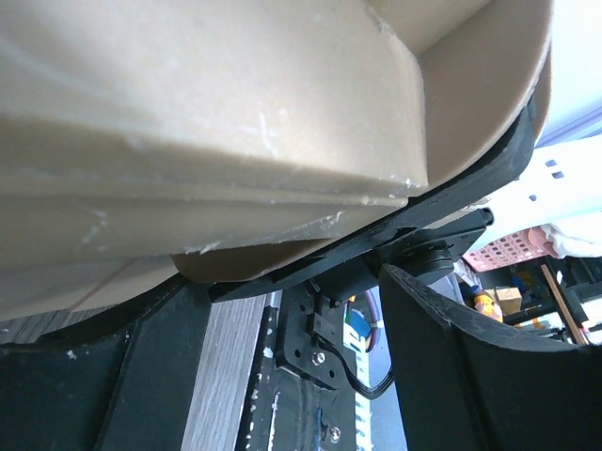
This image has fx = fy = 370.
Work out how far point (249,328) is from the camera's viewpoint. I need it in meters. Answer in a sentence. The depth of point (249,328) is 0.262 m.
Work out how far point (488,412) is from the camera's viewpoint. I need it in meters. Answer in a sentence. The depth of point (488,412) is 0.066 m.
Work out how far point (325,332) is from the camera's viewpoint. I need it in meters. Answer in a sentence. The depth of point (325,332) is 0.305 m.
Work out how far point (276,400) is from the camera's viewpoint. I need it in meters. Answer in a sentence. The depth of point (276,400) is 0.249 m.
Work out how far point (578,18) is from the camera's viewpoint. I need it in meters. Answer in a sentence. The depth of point (578,18) is 0.454 m.
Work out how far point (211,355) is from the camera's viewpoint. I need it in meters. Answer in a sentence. The depth of point (211,355) is 0.228 m.
